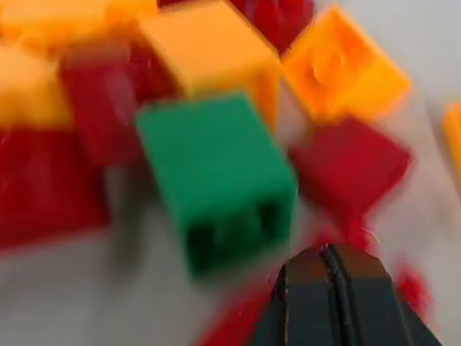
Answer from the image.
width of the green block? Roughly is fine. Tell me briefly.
Close to 31 mm.
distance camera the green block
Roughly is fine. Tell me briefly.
The green block sits about 116 mm away.
